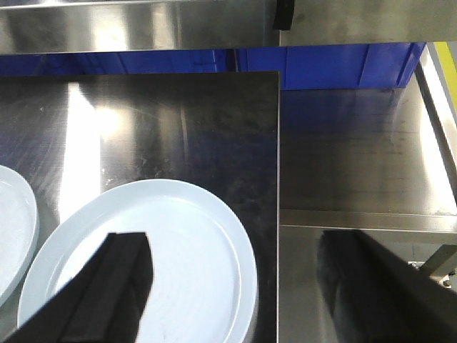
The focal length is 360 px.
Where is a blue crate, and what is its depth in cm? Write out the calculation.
Pixel: (354, 66)
Endpoints: (237, 68), (416, 64)
Span in pixels = √((416 - 237)² + (68 - 64)²) = 179 px
Real span ≈ 45.0 cm
Depth = focal length · real span / span in pixels = 360 · 45.0 / 179 = 90.5 cm
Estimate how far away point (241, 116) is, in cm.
39.8
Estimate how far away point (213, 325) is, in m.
0.269
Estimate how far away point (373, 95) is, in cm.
96.1
